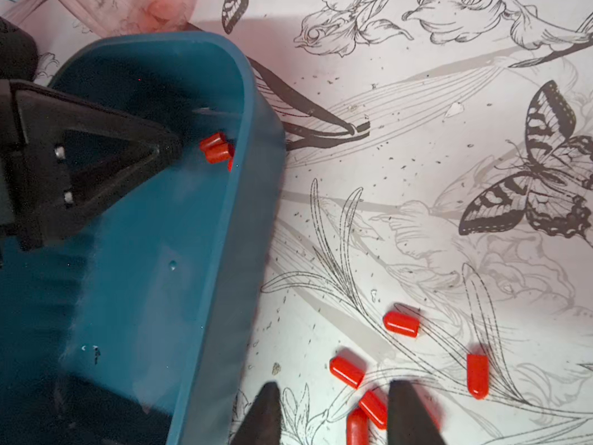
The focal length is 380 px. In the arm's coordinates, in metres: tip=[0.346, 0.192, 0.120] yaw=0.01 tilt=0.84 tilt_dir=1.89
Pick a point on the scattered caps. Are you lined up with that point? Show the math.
Scattered caps: at (373, 409)
Spot straight below the gripper: (405, 364)
Error right in the picture ≈ -0.015 m
Error up in the picture ≈ -0.020 m
Picture right, in the arm's axes = (cos(yaw), sin(yaw)) = (cos(0.01), sin(0.01)) = (1.000, 0.010)
Picture up, in the arm's axes = (-sin(yaw), cos(yaw)) = (-0.010, 1.000)
Move = error right × picture right + error up × picture up = -0.015 × (1.000, 0.010) + (-0.020) × (-0.010, 1.000) = (-0.015, -0.020) m
New position = tip + move = (0.346, 0.192) + (-0.015, -0.020) = (0.331, 0.172) m
Length of the move = √((-0.015)² + (-0.020)²) = 0.025 m
Lined up (within 0.02 m)? 0.025 ≥ 0.02, so no
